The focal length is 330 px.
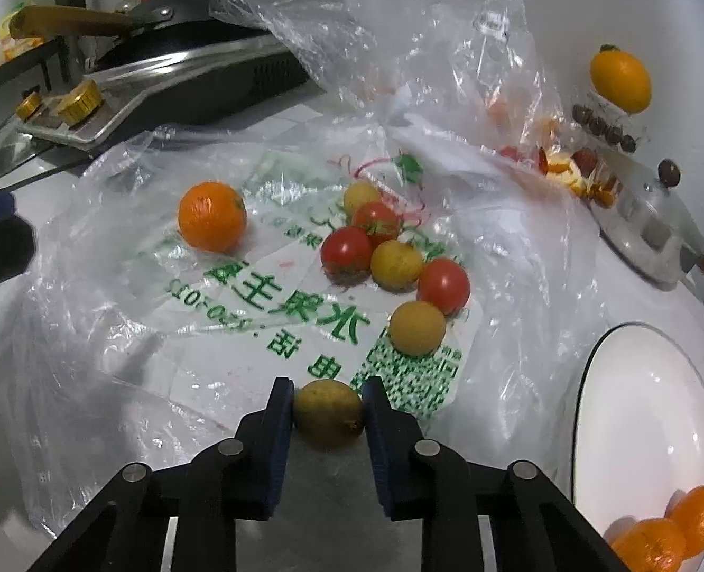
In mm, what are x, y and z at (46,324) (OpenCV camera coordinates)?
(-168, 19, 120)

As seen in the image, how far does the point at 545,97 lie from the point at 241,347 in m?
0.40

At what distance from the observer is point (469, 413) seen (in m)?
0.13

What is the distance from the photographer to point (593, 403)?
0.13 metres

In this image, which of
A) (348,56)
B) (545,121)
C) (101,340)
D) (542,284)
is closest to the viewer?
(101,340)

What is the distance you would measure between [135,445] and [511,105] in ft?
1.13

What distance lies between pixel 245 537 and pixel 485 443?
10.5 cm

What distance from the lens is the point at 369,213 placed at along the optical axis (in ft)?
0.58

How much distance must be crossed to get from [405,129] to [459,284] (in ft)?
0.35

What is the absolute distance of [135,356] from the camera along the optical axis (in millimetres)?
127

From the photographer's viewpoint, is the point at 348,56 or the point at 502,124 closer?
the point at 502,124

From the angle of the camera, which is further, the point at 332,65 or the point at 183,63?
the point at 332,65

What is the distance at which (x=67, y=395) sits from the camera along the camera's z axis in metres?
0.10

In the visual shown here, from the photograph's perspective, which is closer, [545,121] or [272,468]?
[272,468]

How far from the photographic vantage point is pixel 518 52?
206 millimetres

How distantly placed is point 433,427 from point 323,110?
352 millimetres

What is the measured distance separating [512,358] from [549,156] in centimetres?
27.9

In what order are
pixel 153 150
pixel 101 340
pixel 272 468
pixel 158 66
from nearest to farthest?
1. pixel 272 468
2. pixel 101 340
3. pixel 153 150
4. pixel 158 66

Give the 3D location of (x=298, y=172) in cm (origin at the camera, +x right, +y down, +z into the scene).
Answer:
(-3.5, -7.7, 20.9)

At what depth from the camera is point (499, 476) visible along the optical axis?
6.4cm

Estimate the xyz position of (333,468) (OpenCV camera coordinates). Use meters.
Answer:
(-0.006, 0.070, 0.111)

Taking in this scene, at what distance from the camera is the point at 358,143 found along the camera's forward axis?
7.82 inches

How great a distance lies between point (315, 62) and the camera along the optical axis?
0.28m
